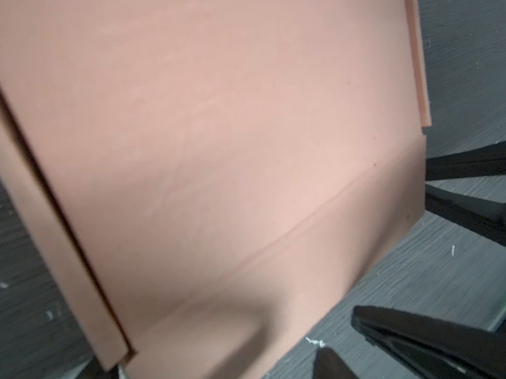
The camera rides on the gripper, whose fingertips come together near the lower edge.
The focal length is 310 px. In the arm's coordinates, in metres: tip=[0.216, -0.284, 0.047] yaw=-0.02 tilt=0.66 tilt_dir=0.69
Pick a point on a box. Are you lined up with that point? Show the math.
Box: pixel (183, 74)
Where the gripper would land if lowered straight down: (209, 371)
Error right in the picture ≈ -0.013 m
Error up in the picture ≈ 0.078 m
Picture right, in the arm's axes = (cos(yaw), sin(yaw)) = (cos(-0.02), sin(-0.02)) = (1.000, -0.020)
Picture up, in the arm's axes = (-sin(yaw), cos(yaw)) = (0.020, 1.000)
Move = error right × picture right + error up × picture up = -0.013 × (1.000, -0.020) + 0.078 × (0.020, 1.000) = (-0.011, 0.078) m
New position = tip + move = (0.216, -0.284) + (-0.011, 0.078) = (0.205, -0.206) m
Length of the move = √((-0.011)² + 0.078²) = 0.079 m
Lined up (within 0.02 m)? 0.079 ≥ 0.02, so no
